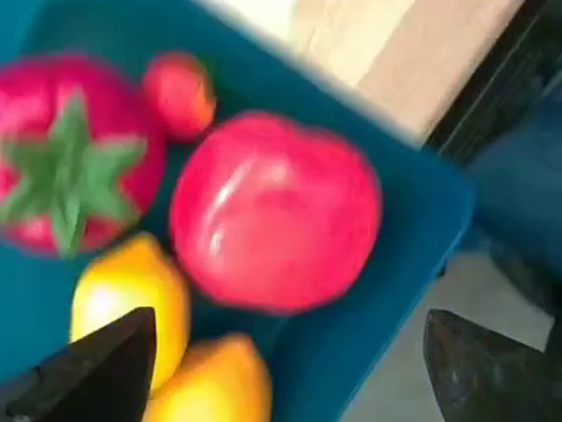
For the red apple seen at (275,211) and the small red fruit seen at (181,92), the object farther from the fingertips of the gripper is the small red fruit.
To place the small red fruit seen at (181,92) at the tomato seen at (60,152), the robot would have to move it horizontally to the left in the image.
